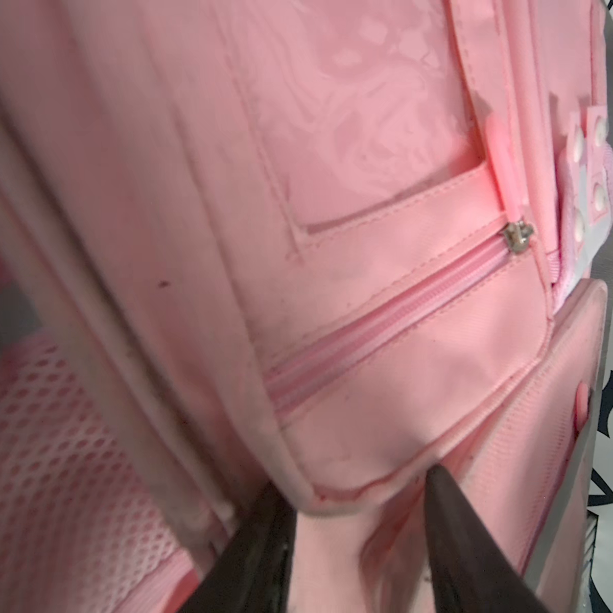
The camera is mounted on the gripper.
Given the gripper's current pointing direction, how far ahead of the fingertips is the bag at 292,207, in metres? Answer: ~0.013m
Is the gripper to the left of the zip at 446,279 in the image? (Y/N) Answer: Y
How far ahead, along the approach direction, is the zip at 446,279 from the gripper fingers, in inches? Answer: ~1.2in
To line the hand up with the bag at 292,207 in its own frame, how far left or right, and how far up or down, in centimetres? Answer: 1.3cm to the left / 7.0cm up
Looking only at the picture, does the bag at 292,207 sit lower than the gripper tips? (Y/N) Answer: N
